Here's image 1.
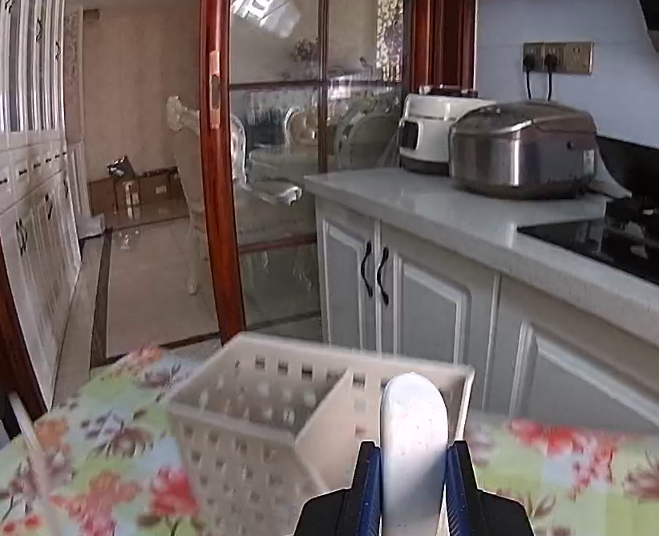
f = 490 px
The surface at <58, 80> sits 9ft from the camera.
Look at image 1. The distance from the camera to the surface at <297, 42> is 5ft.
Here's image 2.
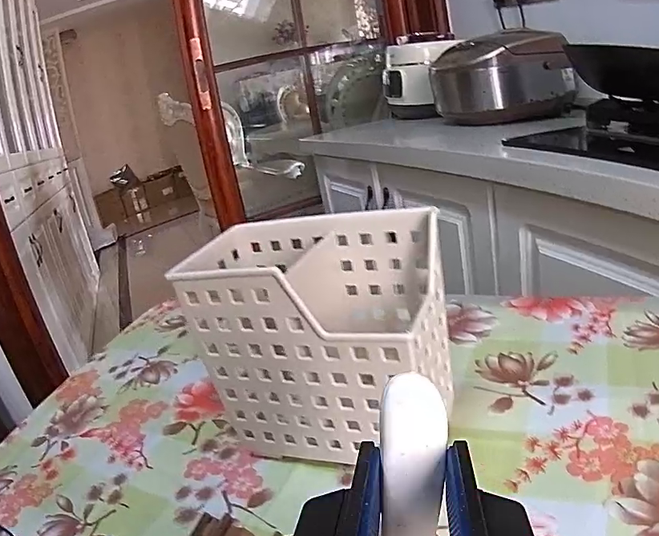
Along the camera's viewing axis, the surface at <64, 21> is 14ft out.
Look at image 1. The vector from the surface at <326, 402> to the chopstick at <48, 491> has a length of 1ft.
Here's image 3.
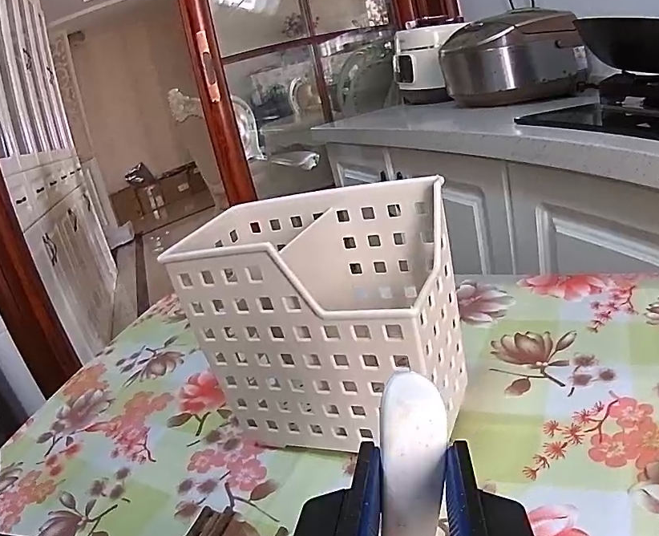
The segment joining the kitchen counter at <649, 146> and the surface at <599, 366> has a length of 1ft.
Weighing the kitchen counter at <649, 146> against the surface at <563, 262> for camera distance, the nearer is the kitchen counter at <649, 146>.
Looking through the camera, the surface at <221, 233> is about 1ft away.
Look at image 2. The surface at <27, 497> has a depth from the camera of 1ft.
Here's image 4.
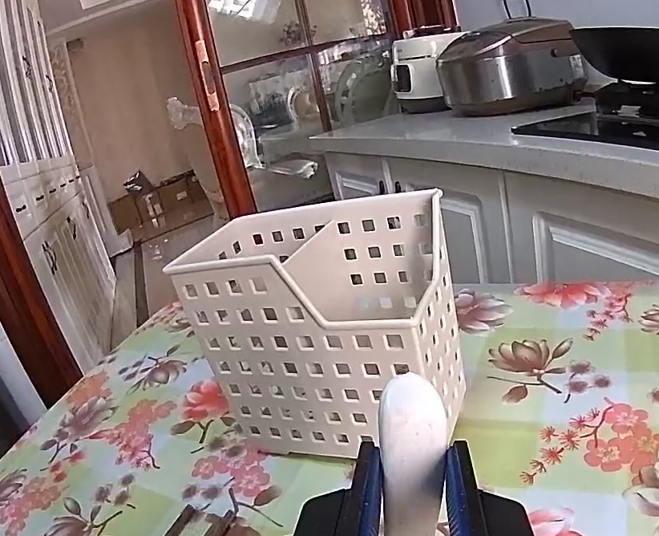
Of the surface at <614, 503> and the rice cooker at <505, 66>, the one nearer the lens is the surface at <614, 503>.
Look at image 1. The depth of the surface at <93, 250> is 13ft.
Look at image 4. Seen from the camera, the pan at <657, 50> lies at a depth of 2ft.
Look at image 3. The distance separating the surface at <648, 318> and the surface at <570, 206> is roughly 1ft.
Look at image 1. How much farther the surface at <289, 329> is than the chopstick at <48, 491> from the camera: 4ft.
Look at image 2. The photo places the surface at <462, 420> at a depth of 1ft.
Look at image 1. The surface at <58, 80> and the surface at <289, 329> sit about 9ft from each other.
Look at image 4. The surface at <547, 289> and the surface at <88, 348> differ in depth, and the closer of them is the surface at <547, 289>.
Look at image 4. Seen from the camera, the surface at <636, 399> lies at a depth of 1ft.
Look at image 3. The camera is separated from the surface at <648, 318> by 1ft.
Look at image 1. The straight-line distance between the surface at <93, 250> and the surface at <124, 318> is 6ft.
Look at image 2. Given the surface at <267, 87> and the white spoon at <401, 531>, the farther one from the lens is the surface at <267, 87>.
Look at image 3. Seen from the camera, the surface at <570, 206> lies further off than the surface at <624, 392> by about 1ft.
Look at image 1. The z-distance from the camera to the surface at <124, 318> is 8ft.
